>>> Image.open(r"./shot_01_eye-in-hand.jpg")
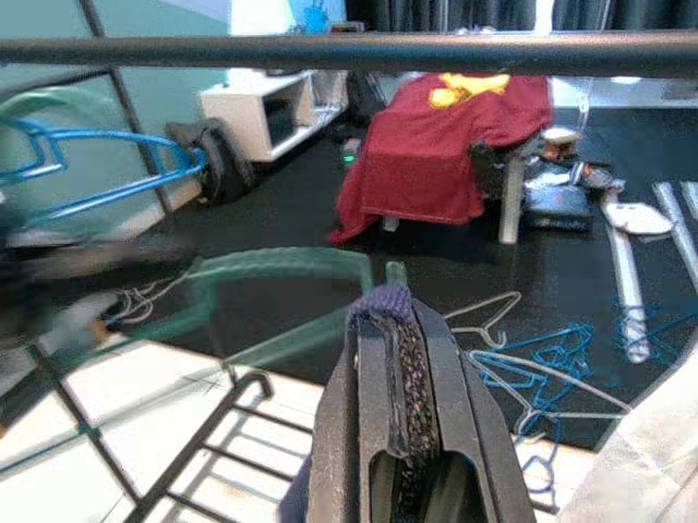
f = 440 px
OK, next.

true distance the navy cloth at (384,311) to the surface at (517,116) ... 134.8 cm
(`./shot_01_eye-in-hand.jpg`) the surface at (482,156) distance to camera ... 111.8 cm
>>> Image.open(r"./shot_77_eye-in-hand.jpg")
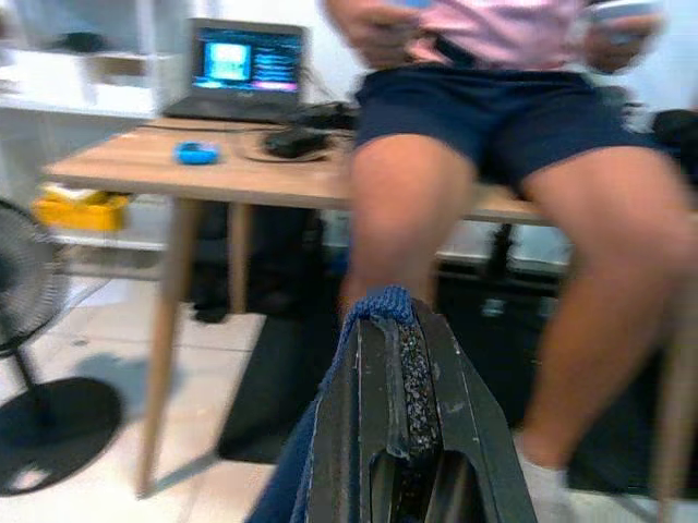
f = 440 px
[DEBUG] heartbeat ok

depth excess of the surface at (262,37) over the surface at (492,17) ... 35.6 cm
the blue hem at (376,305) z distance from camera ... 9.2 cm
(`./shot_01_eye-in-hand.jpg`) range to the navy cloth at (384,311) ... 9.3 cm
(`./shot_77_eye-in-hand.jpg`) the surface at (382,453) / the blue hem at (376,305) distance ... 3.2 cm
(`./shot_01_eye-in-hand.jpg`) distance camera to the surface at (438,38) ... 19.8 cm
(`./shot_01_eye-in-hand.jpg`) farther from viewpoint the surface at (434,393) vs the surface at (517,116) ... the surface at (517,116)
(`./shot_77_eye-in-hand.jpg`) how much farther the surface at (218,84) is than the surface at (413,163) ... 52.0 cm
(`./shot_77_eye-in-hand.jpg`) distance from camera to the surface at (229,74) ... 105.5 cm
